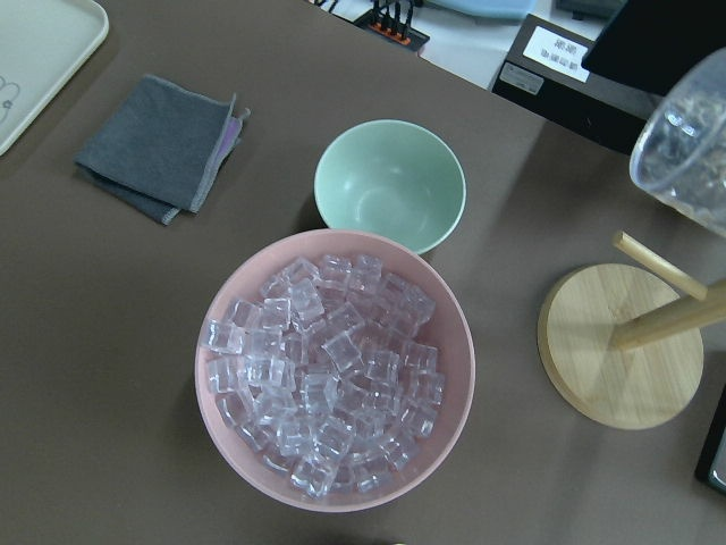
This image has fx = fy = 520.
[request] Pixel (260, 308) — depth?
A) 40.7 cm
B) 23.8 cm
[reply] A
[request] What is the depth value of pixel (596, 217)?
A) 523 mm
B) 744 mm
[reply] A
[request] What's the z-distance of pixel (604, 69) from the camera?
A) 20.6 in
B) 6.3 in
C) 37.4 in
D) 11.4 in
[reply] A
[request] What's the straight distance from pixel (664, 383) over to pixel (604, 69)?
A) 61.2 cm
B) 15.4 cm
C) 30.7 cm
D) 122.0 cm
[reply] C
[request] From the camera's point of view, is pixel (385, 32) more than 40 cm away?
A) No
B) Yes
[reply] B
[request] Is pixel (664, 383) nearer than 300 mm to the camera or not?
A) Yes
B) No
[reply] B
